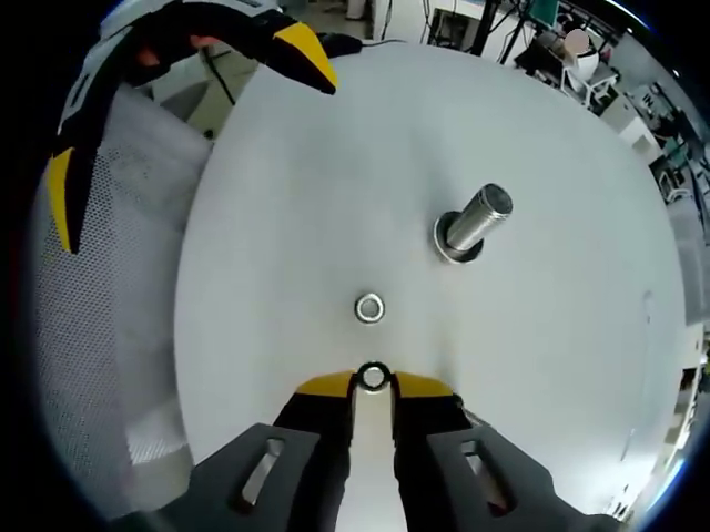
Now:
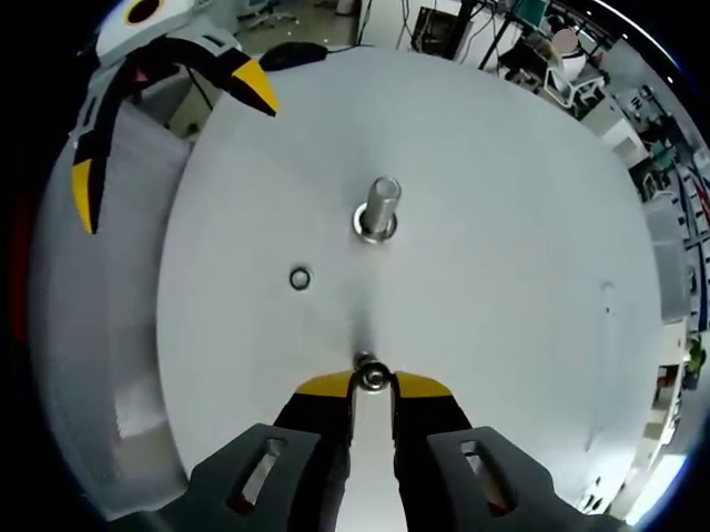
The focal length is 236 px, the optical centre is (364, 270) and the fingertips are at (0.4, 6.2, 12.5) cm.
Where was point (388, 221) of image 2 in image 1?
[481, 237]
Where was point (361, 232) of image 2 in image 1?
[442, 249]
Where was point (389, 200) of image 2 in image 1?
[500, 214]
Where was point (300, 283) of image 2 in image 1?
[372, 311]
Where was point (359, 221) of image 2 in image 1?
[441, 236]
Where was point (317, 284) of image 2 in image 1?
[393, 312]
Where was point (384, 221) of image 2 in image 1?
[477, 237]
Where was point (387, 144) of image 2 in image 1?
[450, 149]
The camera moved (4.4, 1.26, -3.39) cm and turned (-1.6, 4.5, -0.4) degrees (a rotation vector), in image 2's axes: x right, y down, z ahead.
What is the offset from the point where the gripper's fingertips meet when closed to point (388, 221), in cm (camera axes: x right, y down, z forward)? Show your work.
Same point in image 1: (481, 237)
Lens distortion: too large to triangulate
Depth by eye ≈ 16.8 cm
Right of the camera = (x - centre x) * depth / focal length = (388 - 364) * 16.8 / 236 = 1.7 cm
Down from the camera = (y - centre y) * depth / focal length = (221 - 270) * 16.8 / 236 = -3.5 cm
From the fingertips = (right, down, depth) - fingertips = (1.7, -3.5, 16.8) - (0.4, 6.2, 12.5) = (1.3, -9.7, 4.3) cm
Is that point where the fingertips would close? no
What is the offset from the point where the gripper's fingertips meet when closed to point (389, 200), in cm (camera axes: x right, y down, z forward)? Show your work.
Same point in image 1: (500, 214)
Lens distortion: too large to triangulate
Depth by eye ≈ 13.6 cm
Right of the camera ≈ 1.5 cm
Down from the camera ≈ -4.2 cm
From the fingertips = (right, down, depth) - fingertips = (1.5, -4.2, 13.6) - (0.4, 6.2, 12.5) = (1.1, -10.4, 1.1) cm
Is that point where the fingertips would close? no
